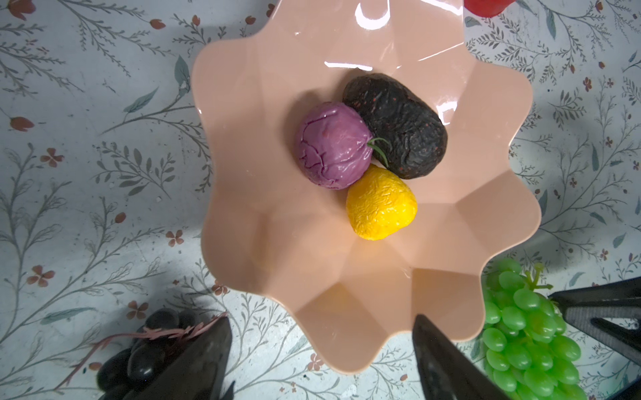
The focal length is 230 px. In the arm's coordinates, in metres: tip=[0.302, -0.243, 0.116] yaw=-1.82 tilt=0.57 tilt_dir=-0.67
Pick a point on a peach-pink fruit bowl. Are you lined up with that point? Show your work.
Peach-pink fruit bowl: pixel (283, 249)
Where the gripper would land: (296, 286)
Gap right in the image ~ -0.007 m
Gap up in the image ~ 0.022 m
Image right, in the arm's axes = (cos(yaw), sin(yaw)) = (cos(-1.82), sin(-1.82)) = (-0.247, -0.969)
Image up, in the arm's axes = (-sin(yaw), cos(yaw)) = (0.969, -0.247)
Move = gap right * image right + gap up * image up = -0.007 * (-0.247, -0.969) + 0.022 * (0.969, -0.247) = (0.023, 0.001) m
Goal = tip + move = (0.302, -0.243) + (0.023, 0.001) = (0.325, -0.242) m
Distance to move = sqrt(0.023**2 + 0.001**2) = 0.023 m
Lined up (within 0.02 m)? 0.023 >= 0.02, so no
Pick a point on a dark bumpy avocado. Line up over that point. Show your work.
Dark bumpy avocado: pixel (399, 118)
Where the gripper would land: (296, 286)
Gap right in the image ~ 0.071 m
Gap up in the image ~ 0.107 m
Image right, in the arm's axes = (cos(yaw), sin(yaw)) = (cos(-1.82), sin(-1.82)) = (-0.247, -0.969)
Image up, in the arm's axes = (-sin(yaw), cos(yaw)) = (0.969, -0.247)
Move = gap right * image right + gap up * image up = 0.071 * (-0.247, -0.969) + 0.107 * (0.969, -0.247) = (0.086, -0.095) m
Goal = tip + move = (0.302, -0.243) + (0.086, -0.095) = (0.388, -0.338) m
Distance to move = sqrt(0.086**2 + (-0.095)**2) = 0.128 m
Lined up to begin with (within 0.02 m)? 0.128 >= 0.02, so no
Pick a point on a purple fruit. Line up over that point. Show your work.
Purple fruit: pixel (332, 150)
Where the gripper would land: (296, 286)
Gap right in the image ~ 0.021 m
Gap up in the image ~ 0.083 m
Image right, in the arm's axes = (cos(yaw), sin(yaw)) = (cos(-1.82), sin(-1.82)) = (-0.247, -0.969)
Image up, in the arm's axes = (-sin(yaw), cos(yaw)) = (0.969, -0.247)
Move = gap right * image right + gap up * image up = 0.021 * (-0.247, -0.969) + 0.083 * (0.969, -0.247) = (0.075, -0.041) m
Goal = tip + move = (0.302, -0.243) + (0.075, -0.041) = (0.377, -0.284) m
Distance to move = sqrt(0.075**2 + (-0.041)**2) = 0.085 m
Lined up to begin with (within 0.02 m)? 0.085 >= 0.02, so no
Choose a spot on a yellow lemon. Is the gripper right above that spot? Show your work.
Yellow lemon: pixel (381, 200)
Where the gripper would land: (296, 286)
Gap right in the image ~ 0.059 m
Gap up in the image ~ 0.053 m
Image right, in the arm's axes = (cos(yaw), sin(yaw)) = (cos(-1.82), sin(-1.82)) = (-0.247, -0.969)
Image up, in the arm's axes = (-sin(yaw), cos(yaw)) = (0.969, -0.247)
Move = gap right * image right + gap up * image up = 0.059 * (-0.247, -0.969) + 0.053 * (0.969, -0.247) = (0.037, -0.070) m
Goal = tip + move = (0.302, -0.243) + (0.037, -0.070) = (0.339, -0.313) m
Distance to move = sqrt(0.037**2 + (-0.070)**2) = 0.079 m
Lined up (within 0.02 m)? 0.079 >= 0.02, so no
